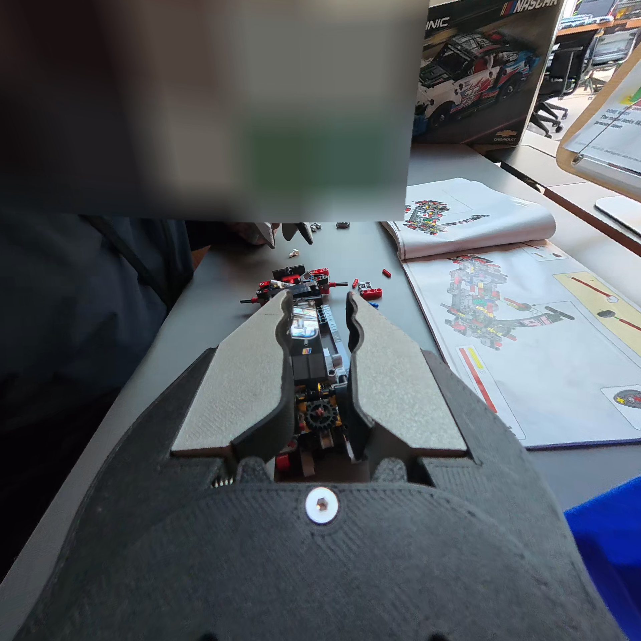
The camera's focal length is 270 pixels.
In terms of depth, which comes first from the camera: the chassis at x=308, y=347 or the surface at x=203, y=434?
the surface at x=203, y=434
Taking 33 centimeters as the threshold, is the printed box at x=485, y=69 beyond it from the camera? True or false?
true
Measure the chassis at x=308, y=347 to the surface at x=28, y=353, straight line.
about 21.7 centimeters
Judging from the image, how far is the surface at x=480, y=446 from the printed box at x=485, y=69?
about 87.7 centimeters
What's the depth of the surface at x=303, y=259 in this frame?
about 40.9 centimeters
